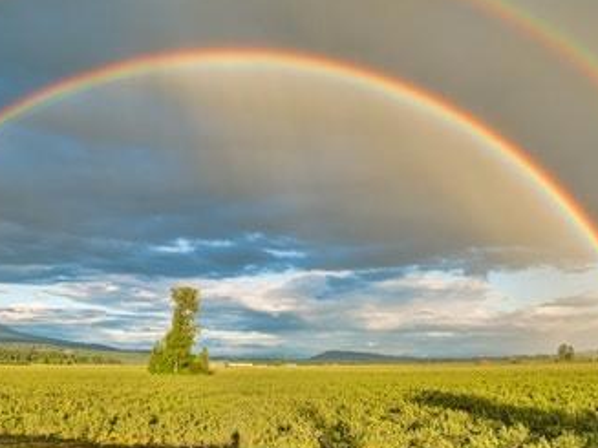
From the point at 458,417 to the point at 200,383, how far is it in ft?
150

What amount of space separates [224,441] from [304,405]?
1499 centimetres

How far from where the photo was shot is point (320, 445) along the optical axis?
26720 mm

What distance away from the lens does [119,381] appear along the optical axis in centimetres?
7331

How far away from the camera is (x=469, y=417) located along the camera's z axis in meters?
34.6

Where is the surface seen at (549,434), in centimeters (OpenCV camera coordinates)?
(1052, 889, 2974)

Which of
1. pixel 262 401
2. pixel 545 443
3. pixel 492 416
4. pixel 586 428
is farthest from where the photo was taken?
pixel 262 401

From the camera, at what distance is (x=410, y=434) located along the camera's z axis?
2761 cm

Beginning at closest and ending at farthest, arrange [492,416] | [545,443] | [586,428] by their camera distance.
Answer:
[545,443], [586,428], [492,416]

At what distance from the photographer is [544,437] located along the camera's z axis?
26848mm

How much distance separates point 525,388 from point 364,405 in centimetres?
2365

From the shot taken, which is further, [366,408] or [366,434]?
[366,408]

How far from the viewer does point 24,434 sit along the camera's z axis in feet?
102

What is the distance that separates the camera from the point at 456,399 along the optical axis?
1938 inches

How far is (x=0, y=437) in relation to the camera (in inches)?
1189

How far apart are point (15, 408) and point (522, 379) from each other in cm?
5813

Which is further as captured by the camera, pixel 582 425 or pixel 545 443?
pixel 582 425

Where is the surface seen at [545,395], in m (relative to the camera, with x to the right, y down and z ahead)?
(17.90, 12.57, 51.51)

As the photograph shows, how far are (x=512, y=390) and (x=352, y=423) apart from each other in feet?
98.7

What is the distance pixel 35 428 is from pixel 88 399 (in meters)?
14.4

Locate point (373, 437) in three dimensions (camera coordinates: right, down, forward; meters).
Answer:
(2.81, 8.08, 26.20)

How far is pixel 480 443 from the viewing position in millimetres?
25027

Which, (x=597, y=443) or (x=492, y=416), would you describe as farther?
(x=492, y=416)
